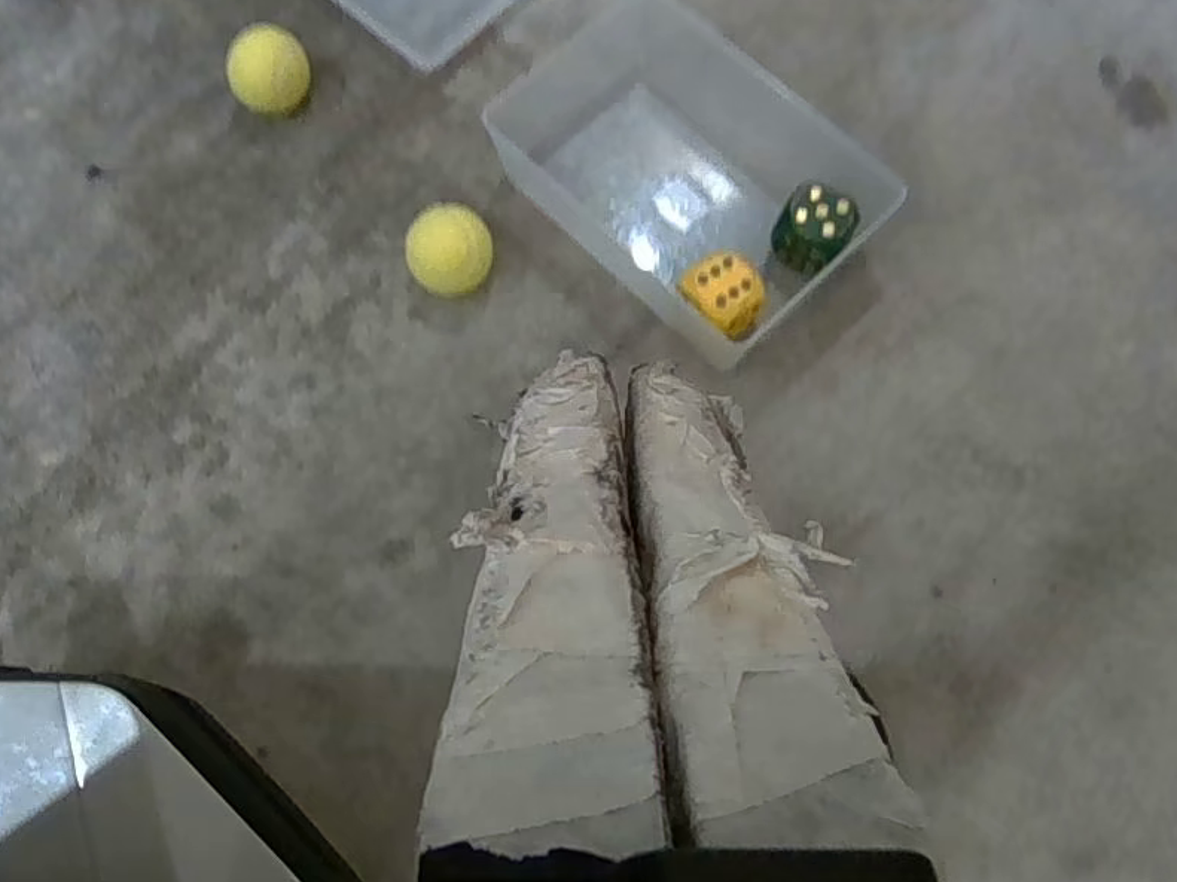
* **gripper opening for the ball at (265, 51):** 6.5cm.
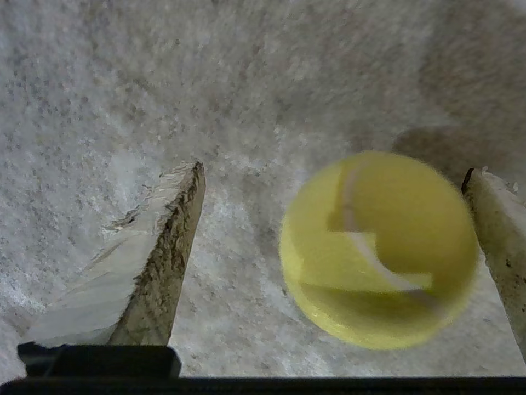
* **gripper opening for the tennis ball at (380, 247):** 6.3cm.
